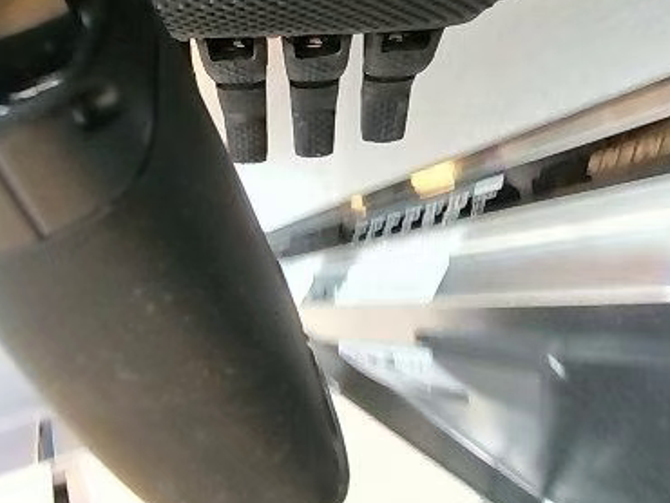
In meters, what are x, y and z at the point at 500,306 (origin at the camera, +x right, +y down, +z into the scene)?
(0.053, 0.018, 0.186)

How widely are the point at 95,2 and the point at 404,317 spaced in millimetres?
209

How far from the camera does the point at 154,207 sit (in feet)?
0.20

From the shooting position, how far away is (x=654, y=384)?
0.19 m

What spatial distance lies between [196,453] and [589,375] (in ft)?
0.48

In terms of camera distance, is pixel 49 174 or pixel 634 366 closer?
pixel 49 174

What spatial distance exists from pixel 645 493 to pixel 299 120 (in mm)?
193

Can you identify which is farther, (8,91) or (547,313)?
(547,313)

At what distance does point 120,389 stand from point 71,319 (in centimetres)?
1.3

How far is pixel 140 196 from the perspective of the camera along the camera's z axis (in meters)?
0.06

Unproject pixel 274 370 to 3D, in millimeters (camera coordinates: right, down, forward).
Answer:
(-9, 18, 82)

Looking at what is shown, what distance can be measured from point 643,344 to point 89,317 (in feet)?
0.58

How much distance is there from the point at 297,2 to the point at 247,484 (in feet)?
0.24

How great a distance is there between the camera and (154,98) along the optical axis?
60 mm

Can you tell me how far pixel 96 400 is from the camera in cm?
7.0

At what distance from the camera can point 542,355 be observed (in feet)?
0.60

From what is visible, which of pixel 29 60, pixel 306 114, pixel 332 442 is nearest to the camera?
pixel 29 60

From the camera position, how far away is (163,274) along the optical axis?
63 mm

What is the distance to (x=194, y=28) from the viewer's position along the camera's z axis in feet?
0.27

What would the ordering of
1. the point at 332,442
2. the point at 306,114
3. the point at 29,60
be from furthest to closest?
the point at 306,114, the point at 332,442, the point at 29,60

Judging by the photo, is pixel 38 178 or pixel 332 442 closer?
pixel 38 178

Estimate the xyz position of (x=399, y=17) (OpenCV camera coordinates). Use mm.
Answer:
(9, -34, 80)

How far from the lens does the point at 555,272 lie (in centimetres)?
18.2
